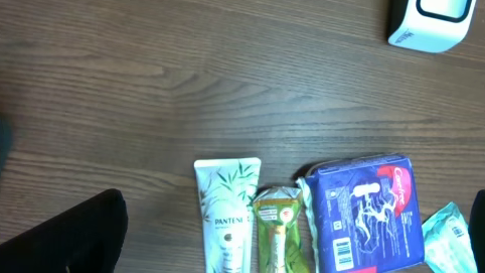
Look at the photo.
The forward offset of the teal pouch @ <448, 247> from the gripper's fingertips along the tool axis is 215 millimetres.
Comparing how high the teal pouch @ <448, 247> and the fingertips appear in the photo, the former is lower.
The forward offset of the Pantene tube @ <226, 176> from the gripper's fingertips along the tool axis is 225 millimetres.
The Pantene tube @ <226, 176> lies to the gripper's left.
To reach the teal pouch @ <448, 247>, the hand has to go right.
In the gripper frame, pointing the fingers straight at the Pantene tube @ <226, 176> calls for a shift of 75 millimetres to the left and 181 millimetres down.
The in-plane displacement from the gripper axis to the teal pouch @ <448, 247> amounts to 200 millimetres to the right and 287 millimetres down.
